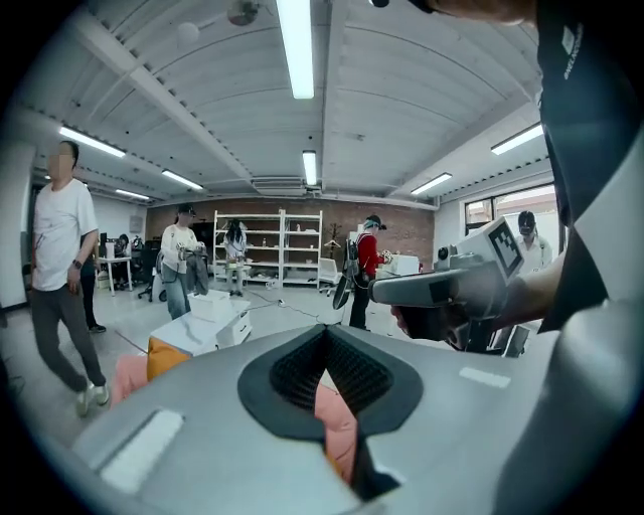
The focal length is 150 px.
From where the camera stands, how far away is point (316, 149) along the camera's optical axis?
242.3 centimetres

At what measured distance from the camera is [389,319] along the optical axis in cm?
230.1

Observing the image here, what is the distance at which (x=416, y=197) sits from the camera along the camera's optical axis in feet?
14.273

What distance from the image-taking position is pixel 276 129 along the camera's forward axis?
6.092ft

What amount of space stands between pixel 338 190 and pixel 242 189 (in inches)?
115.18

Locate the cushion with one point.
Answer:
(166, 357)

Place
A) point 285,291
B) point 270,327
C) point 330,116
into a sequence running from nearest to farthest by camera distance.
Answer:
point 330,116, point 270,327, point 285,291

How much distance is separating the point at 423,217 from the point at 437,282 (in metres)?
5.656

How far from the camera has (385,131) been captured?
70.94 inches

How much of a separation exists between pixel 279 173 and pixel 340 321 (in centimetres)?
348.8

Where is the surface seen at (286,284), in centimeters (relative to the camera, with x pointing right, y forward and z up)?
(-103.0, 397.7, -83.6)

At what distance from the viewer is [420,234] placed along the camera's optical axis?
15.001 feet

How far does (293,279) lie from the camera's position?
13.122 ft

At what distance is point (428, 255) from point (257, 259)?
17.773 ft

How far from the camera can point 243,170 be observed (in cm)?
294.4

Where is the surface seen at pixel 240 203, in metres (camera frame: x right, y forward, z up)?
(-2.553, 4.190, 1.517)

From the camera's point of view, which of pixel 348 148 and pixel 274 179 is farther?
pixel 274 179

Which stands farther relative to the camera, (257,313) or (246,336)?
(257,313)
